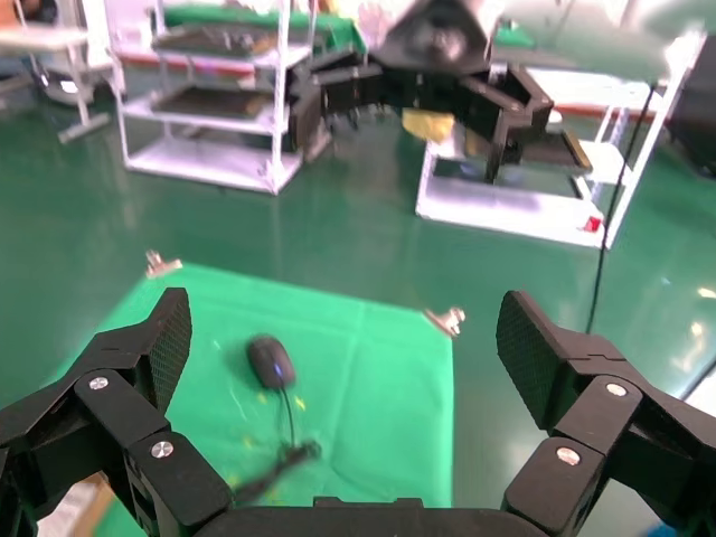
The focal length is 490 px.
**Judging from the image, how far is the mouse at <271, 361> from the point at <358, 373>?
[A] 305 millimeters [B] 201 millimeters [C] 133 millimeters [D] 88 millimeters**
[C] 133 millimeters

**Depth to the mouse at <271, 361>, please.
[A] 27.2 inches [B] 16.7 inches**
[A] 27.2 inches

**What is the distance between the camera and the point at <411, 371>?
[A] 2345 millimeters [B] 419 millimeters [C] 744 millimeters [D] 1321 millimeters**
[C] 744 millimeters

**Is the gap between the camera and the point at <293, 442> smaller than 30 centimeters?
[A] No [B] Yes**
[A] No

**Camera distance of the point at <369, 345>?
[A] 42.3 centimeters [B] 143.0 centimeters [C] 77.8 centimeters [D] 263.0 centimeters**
[C] 77.8 centimeters

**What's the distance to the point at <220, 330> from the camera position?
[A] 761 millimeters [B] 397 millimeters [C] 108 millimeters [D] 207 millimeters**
[A] 761 millimeters

